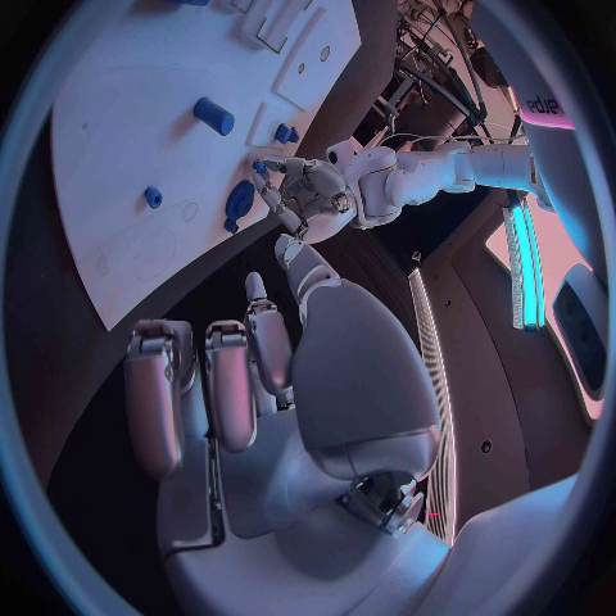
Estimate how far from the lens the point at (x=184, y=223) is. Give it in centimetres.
18.3

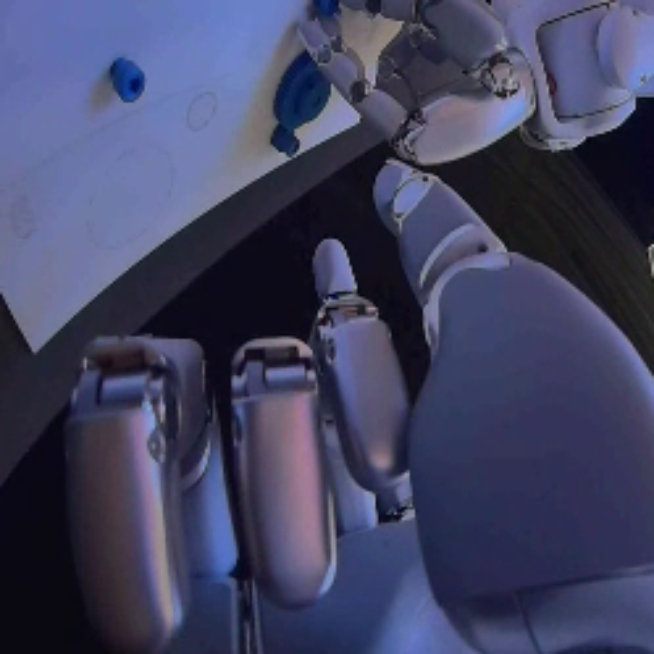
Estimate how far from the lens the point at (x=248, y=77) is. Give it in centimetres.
22.4

